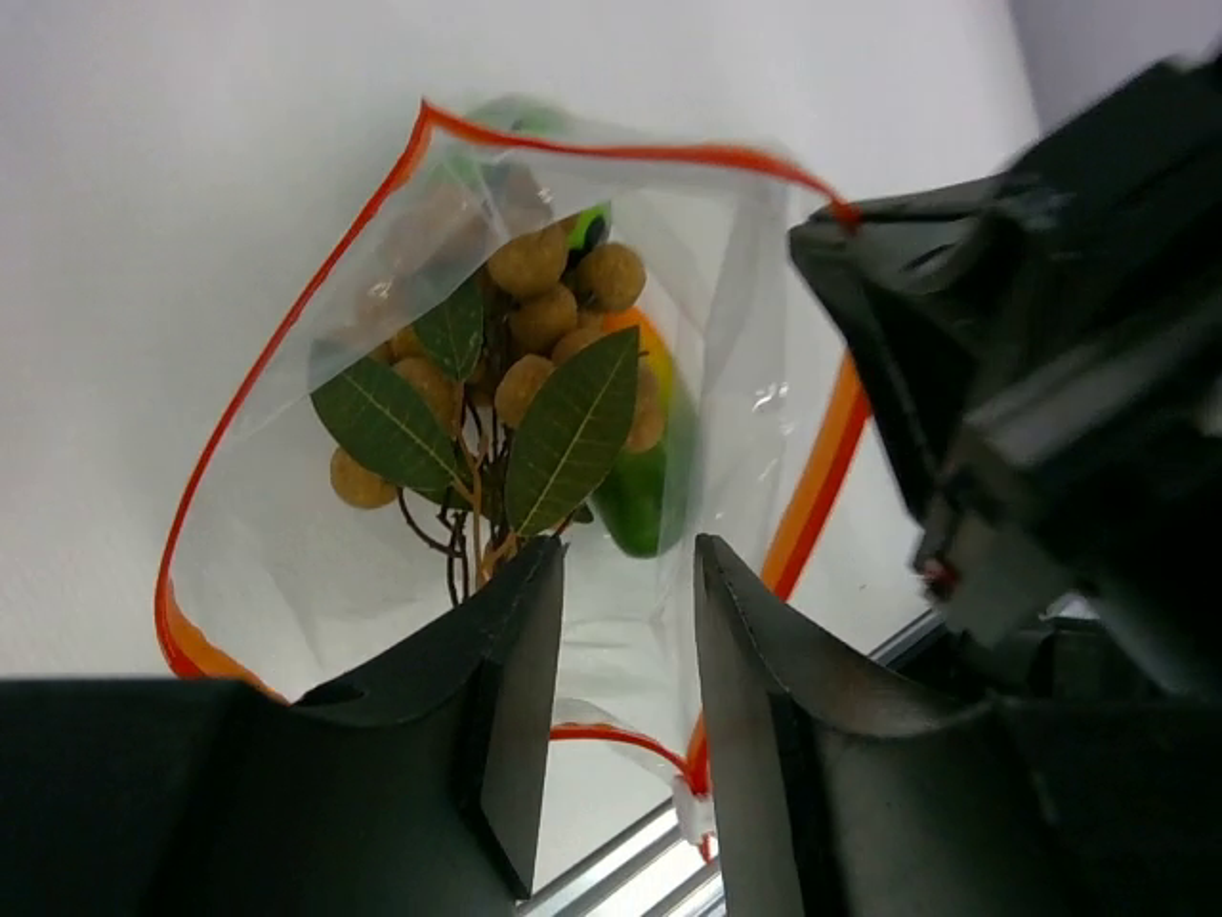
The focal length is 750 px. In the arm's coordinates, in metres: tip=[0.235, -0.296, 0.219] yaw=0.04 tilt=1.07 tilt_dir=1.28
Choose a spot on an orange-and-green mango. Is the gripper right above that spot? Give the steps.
Orange-and-green mango: at (640, 480)
Going straight down, the gripper lands at: (393, 549)
Gap right in the image ~ 0.086 m
Gap up in the image ~ 0.029 m
Image right, in the arm's axes = (cos(yaw), sin(yaw)) = (cos(0.04), sin(0.04)) = (0.999, 0.040)
Image up, in the arm's axes = (-sin(yaw), cos(yaw)) = (-0.040, 0.999)
Move = gap right * image right + gap up * image up = 0.086 * (0.999, 0.040) + 0.029 * (-0.040, 0.999) = (0.085, 0.032) m
Goal = tip + move = (0.235, -0.296) + (0.085, 0.032) = (0.320, -0.264) m
Distance to move = sqrt(0.085**2 + 0.032**2) = 0.091 m
Lined up (within 0.02 m)? 0.091 >= 0.02, so no
